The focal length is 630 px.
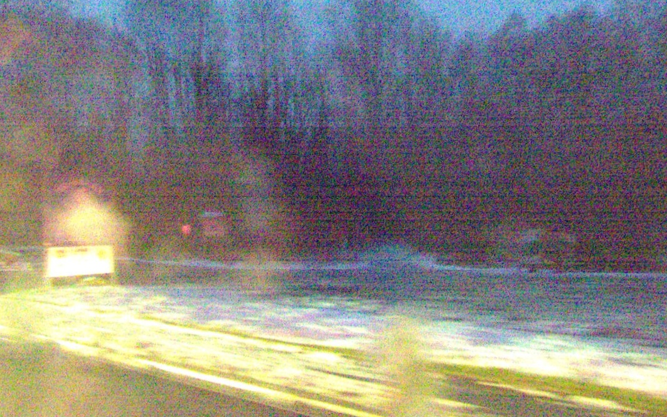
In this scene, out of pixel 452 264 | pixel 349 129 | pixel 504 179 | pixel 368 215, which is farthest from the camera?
pixel 349 129

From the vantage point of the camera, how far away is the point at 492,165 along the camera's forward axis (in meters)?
44.9

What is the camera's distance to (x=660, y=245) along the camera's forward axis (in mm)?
54804

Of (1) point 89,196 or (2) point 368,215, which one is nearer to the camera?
(1) point 89,196

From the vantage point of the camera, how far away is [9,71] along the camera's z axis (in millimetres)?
21914

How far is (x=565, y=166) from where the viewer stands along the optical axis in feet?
160

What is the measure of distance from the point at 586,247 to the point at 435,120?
516 inches

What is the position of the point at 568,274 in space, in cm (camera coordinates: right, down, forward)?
(1145, 315, 3136)

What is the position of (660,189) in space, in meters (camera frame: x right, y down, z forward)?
(17.64, -1.02, 35.05)

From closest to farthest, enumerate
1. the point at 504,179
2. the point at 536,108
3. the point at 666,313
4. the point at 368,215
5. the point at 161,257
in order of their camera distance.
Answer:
the point at 666,313 → the point at 161,257 → the point at 504,179 → the point at 536,108 → the point at 368,215

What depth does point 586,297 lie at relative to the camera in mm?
15560

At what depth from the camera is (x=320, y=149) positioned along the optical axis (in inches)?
2613

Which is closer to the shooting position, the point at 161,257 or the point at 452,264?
the point at 161,257

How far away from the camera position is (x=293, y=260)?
31.2m

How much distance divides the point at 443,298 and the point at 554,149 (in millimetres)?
32871

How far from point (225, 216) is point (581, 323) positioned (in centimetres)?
2302

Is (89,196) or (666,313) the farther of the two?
(89,196)

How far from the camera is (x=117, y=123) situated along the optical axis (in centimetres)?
5421

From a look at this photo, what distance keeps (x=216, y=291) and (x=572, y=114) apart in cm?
3537

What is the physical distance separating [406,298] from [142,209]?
22856 mm

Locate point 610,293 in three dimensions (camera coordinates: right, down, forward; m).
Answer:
(7.09, 2.12, 16.59)

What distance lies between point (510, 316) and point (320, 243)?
68.9 feet

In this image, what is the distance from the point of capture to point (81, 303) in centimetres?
1073
